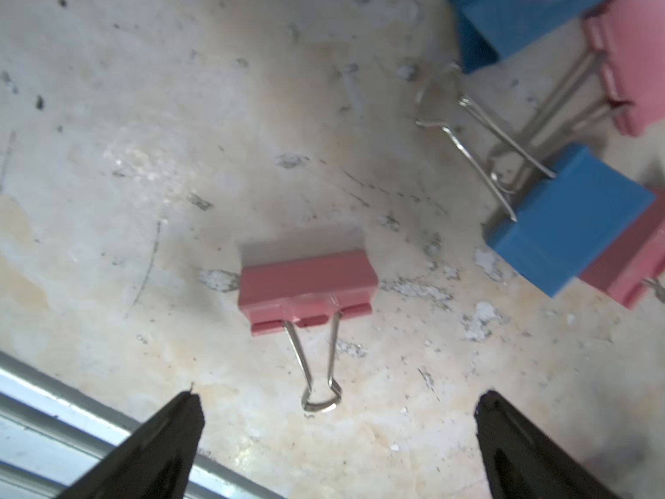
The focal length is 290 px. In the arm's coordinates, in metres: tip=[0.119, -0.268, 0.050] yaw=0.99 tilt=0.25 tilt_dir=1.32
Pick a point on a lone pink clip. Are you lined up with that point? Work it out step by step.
Lone pink clip: pixel (306, 285)
Spot straight below the gripper: (323, 326)
Error right in the image ~ -0.008 m
Error up in the image ~ 0.026 m
Image right, in the arm's axes = (cos(yaw), sin(yaw)) = (cos(0.99), sin(0.99)) = (0.549, 0.836)
Image up, in the arm's axes = (-sin(yaw), cos(yaw)) = (-0.836, 0.549)
Move = error right * image right + error up * image up = -0.008 * (0.549, 0.836) + 0.026 * (-0.836, 0.549) = (-0.026, 0.008) m
Goal = tip + move = (0.119, -0.268) + (-0.026, 0.008) = (0.093, -0.260) m
Distance to move = sqrt((-0.026)**2 + 0.008**2) = 0.027 m
Lined up (within 0.02 m)? 0.027 >= 0.02, so no
